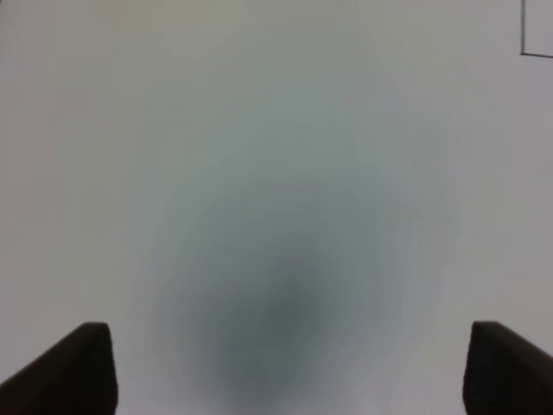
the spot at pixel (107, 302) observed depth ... 38.5 centimetres
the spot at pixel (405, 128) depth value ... 42.1 centimetres
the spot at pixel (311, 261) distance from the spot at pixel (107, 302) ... 15.3 centimetres
